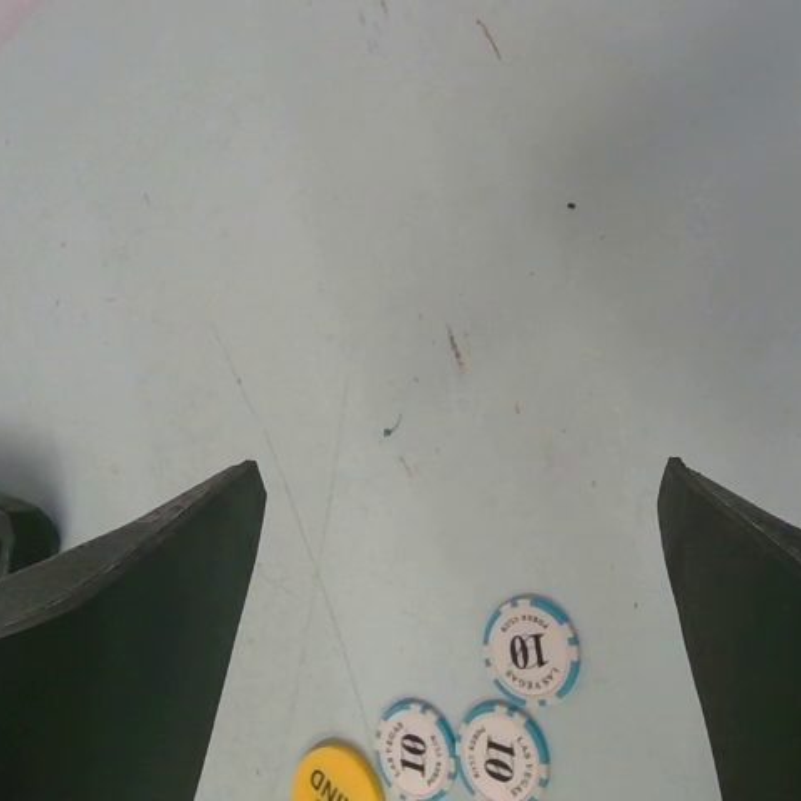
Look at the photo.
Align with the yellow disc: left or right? left
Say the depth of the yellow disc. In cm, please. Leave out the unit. 31.4
